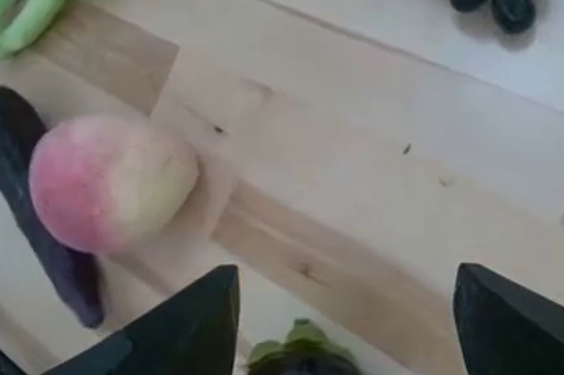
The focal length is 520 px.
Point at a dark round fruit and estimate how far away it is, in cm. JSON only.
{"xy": [513, 10], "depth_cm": 22.2}
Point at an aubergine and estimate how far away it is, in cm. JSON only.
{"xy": [8, 125], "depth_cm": 31.7}
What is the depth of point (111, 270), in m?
0.32
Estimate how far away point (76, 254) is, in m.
0.31
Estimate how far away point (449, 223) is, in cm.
24.1
